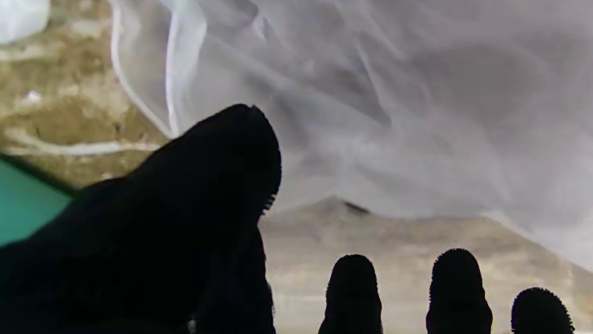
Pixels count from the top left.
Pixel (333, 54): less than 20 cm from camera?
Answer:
Yes
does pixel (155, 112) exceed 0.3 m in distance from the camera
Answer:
No
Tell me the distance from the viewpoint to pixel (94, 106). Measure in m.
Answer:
It's about 0.145 m away.
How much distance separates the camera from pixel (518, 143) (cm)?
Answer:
Roughly 12.8 cm.
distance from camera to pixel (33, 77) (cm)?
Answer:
About 13.7 cm.
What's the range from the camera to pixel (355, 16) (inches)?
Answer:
Close to 3.9 in.
